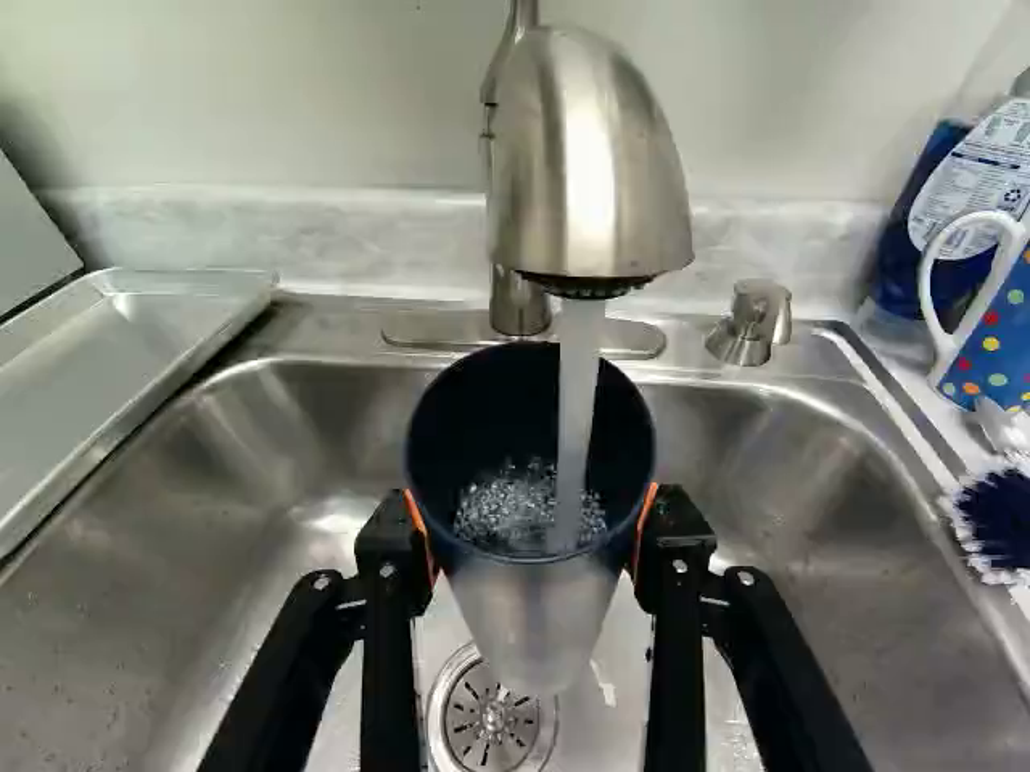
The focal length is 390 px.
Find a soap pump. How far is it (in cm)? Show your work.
Location: (750, 322)
Opposite edges: (733, 364), (778, 284)
Size in pixels = √((778 - 733)² + (364 - 284)²) = 92 px
Physical size ≈ 7.1 cm
Depth = focal length · physical size / size in pixels = 390 · 7.1 / 92 = 30.1 cm
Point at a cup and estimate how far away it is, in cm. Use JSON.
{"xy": [533, 620], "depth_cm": 11.4}
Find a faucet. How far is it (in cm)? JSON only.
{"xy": [586, 161], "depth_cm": 8.6}
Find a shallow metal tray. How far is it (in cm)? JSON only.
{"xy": [139, 362], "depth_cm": 33.4}
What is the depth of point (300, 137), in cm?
35.8
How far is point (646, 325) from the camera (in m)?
0.361
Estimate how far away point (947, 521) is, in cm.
21.8
